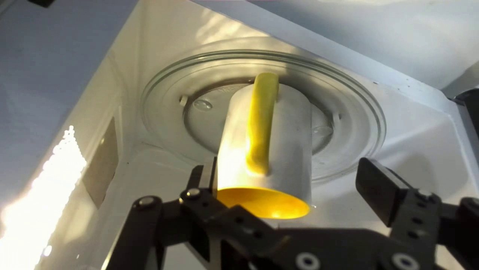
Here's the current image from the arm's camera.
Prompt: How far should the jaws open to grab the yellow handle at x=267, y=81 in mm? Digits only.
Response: 15

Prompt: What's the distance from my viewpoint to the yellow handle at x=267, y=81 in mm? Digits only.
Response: 182

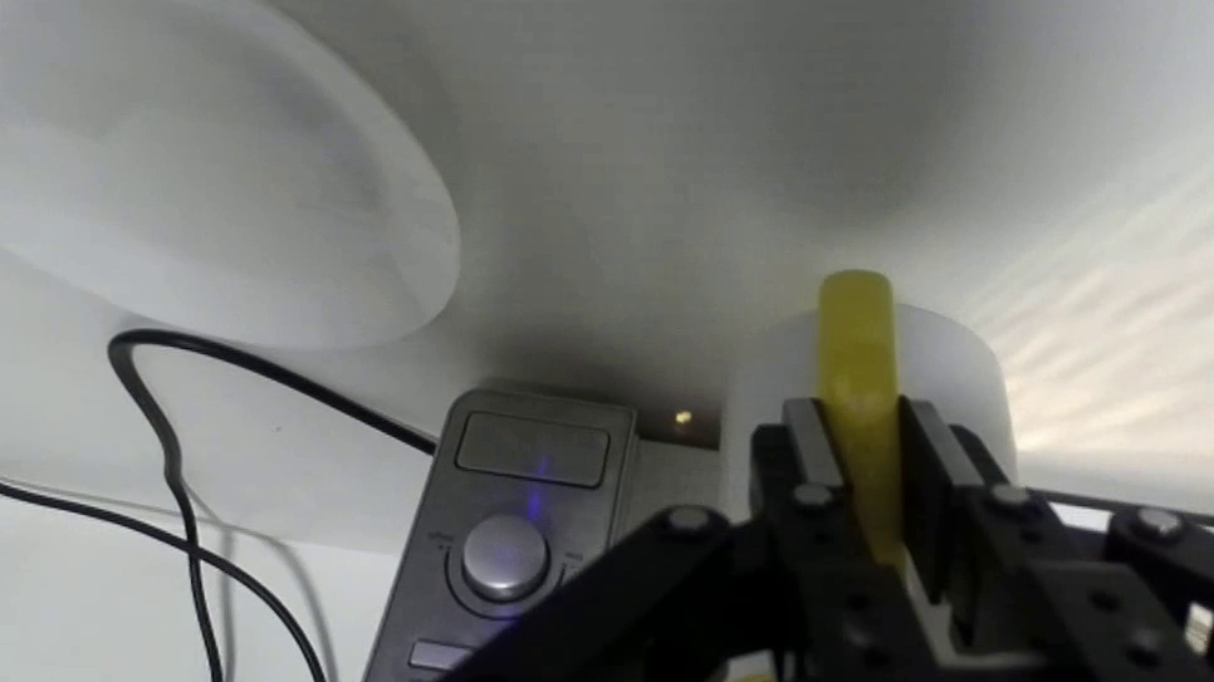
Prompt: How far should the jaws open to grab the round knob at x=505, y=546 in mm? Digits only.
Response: 30

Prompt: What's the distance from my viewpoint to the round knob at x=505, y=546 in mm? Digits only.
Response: 317

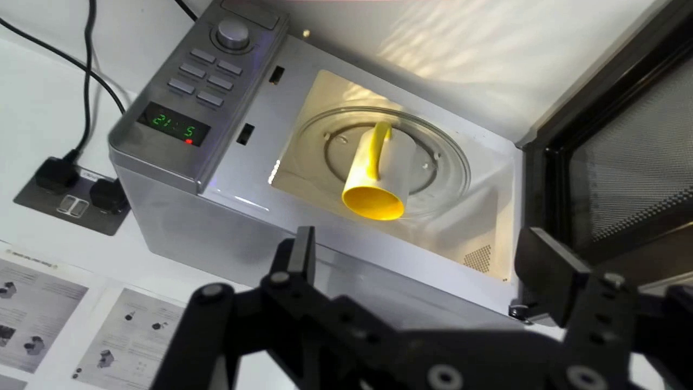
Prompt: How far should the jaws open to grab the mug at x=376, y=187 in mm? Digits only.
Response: 73

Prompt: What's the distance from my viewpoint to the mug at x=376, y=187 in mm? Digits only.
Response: 430

